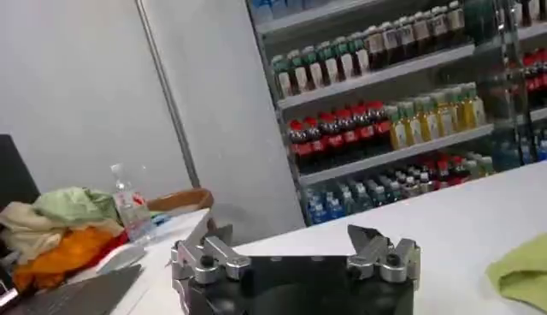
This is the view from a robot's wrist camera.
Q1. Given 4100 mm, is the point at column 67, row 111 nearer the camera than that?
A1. yes

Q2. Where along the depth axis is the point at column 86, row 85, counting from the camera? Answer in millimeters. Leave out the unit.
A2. 1820

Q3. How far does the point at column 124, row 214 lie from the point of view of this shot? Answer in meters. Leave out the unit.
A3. 0.728

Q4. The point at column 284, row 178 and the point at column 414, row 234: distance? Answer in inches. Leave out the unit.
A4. 56.4

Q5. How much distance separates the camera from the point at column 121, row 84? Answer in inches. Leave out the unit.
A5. 71.4

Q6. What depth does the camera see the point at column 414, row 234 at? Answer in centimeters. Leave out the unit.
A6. 42.7

